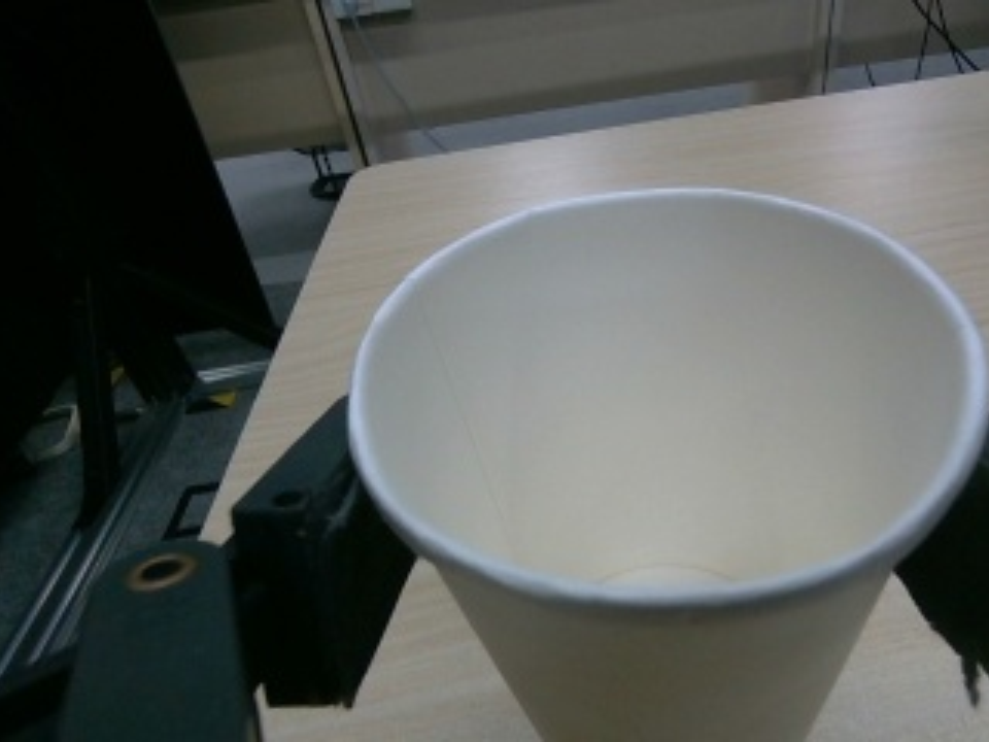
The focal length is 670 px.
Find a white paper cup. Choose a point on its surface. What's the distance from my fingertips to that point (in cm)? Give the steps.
Where the fingertips would meet: at (650, 416), depth ≈ 11.4 cm
White paper cup: at (669, 415), depth ≈ 11.0 cm
Forward = object depth − fingertip depth = 11.0 − 11.4 = -0.4 cm
Right of the fingertips ≈ 0.3 cm
Down from the fingertips ≈ 0.0 cm
Distance = √(forward² + right² + down²) = √((-0.4)² + 0.3² + 0.0²) = 0.5 cm
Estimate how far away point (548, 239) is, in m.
0.09
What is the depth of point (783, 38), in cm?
160.9
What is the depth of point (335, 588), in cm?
6.8
